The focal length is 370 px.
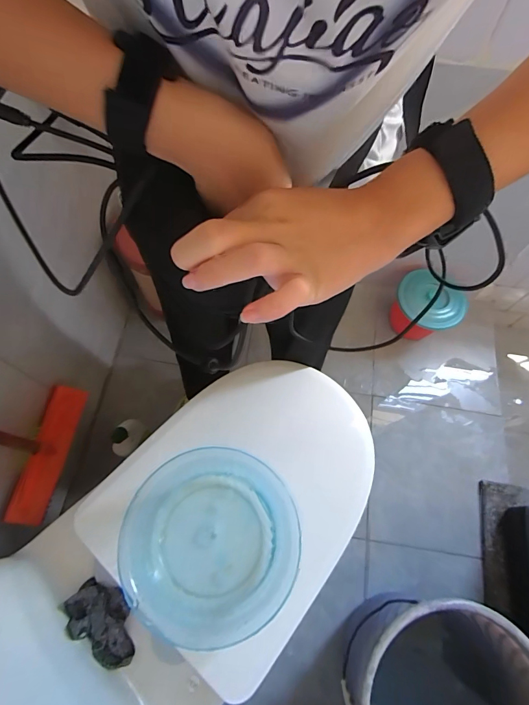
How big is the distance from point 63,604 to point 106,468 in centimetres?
49.8

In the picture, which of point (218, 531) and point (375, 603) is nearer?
point (218, 531)

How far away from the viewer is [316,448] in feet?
2.199

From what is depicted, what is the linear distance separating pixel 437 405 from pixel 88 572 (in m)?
1.016

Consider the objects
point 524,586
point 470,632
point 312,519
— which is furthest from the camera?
point 524,586

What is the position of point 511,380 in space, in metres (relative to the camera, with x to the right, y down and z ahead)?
(0.917, 0.105, 1.385)

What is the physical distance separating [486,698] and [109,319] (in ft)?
3.897

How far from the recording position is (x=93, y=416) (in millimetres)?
1095

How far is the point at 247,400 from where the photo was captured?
692mm

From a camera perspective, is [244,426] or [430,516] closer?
[244,426]

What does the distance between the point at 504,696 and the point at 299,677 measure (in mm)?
428

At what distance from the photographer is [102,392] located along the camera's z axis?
1114 millimetres

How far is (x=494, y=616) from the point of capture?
2.224 feet

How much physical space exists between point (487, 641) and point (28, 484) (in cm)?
96.7

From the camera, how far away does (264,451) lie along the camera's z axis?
669 mm

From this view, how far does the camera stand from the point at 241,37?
6.65 inches

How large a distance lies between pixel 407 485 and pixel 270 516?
26.17 inches

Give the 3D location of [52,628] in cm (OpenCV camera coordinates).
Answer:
(-30.2, 39.2, 53.0)

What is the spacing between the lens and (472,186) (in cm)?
20.5

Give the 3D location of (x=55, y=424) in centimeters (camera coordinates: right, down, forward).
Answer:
(-43.6, 15.1, 77.6)

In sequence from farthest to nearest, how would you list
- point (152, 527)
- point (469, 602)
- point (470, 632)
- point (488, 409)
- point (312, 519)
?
1. point (488, 409)
2. point (470, 632)
3. point (469, 602)
4. point (312, 519)
5. point (152, 527)

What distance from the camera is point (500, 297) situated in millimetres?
1350

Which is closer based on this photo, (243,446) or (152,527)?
(152,527)
